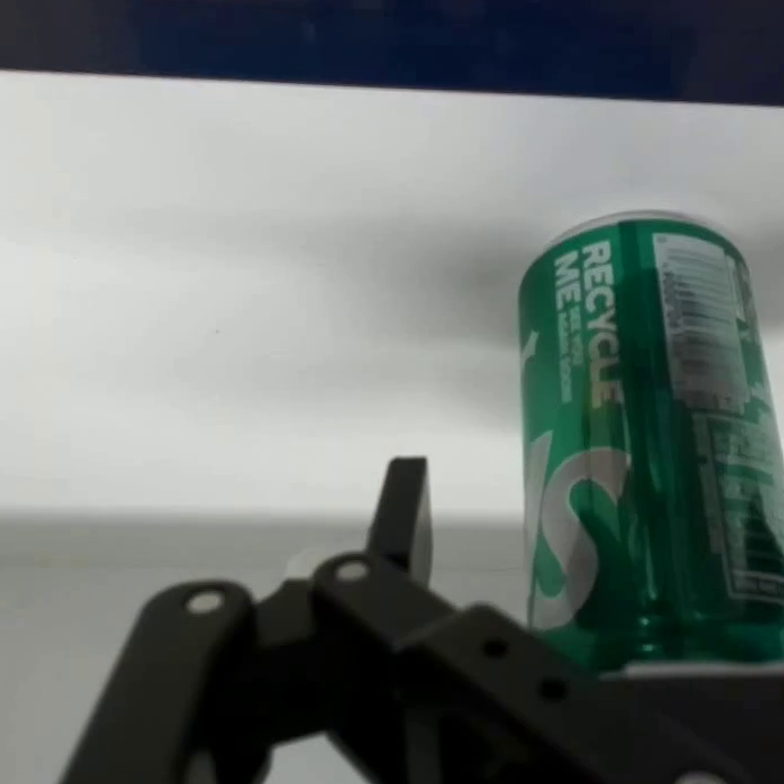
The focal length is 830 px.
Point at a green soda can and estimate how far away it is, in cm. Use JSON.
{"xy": [667, 580], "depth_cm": 15.6}
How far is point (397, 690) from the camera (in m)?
0.098
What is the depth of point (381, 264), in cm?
21.2
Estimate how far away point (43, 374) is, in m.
0.259
